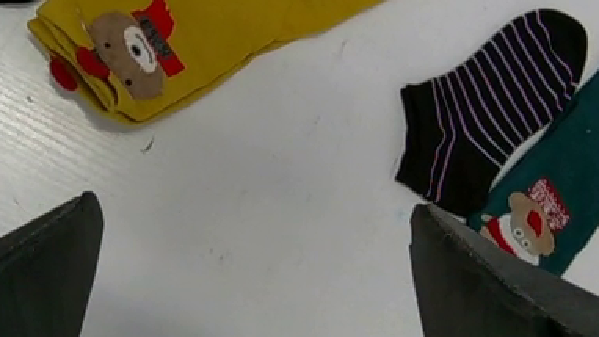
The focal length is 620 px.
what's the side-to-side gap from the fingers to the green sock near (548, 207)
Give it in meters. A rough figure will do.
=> 0.20 metres right
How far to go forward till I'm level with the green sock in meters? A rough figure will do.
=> 0.17 metres
